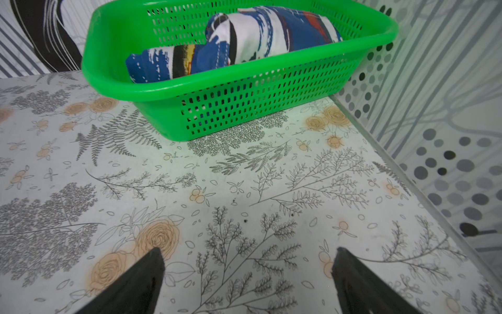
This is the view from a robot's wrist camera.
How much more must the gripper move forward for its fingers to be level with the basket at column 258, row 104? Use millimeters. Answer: 171 mm.
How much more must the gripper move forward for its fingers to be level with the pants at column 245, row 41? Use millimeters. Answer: 152 mm.
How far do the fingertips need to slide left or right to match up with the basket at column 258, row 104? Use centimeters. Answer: Right 1.0 cm.
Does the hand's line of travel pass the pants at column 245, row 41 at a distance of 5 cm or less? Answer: No.
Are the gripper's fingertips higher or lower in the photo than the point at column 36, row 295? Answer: Higher.
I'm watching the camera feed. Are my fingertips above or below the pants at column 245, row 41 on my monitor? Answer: Below.
